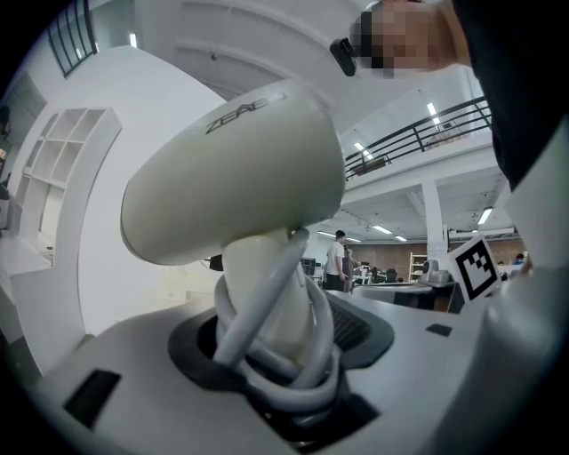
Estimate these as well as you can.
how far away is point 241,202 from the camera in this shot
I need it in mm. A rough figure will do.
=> ~67 millimeters
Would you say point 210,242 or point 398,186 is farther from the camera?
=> Point 398,186
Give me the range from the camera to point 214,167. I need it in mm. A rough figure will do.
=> ~60 millimeters
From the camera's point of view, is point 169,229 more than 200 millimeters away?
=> Nope
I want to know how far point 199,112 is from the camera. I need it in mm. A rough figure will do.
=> ~863 millimeters
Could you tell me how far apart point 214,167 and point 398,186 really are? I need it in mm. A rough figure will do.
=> ~2523 millimeters
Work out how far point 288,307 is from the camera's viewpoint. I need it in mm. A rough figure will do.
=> ~72 millimeters
